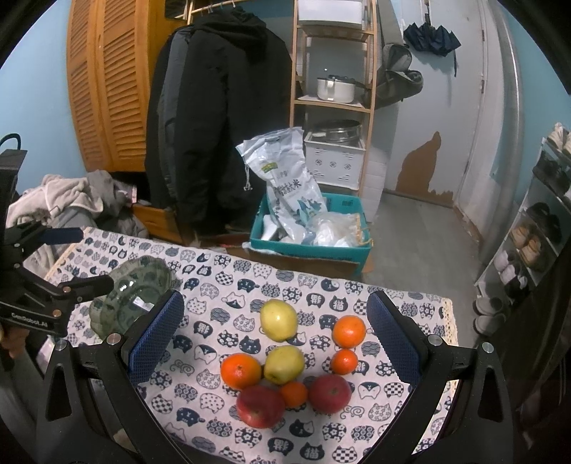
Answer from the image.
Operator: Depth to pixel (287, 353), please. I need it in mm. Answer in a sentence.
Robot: Pixel (287, 353) lies at roughly 316 mm from the camera.
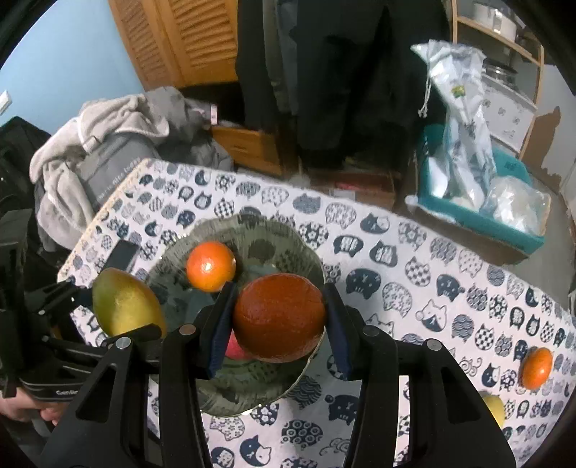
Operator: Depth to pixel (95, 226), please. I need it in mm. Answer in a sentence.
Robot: Pixel (95, 226) lies at roughly 389 mm from the camera.
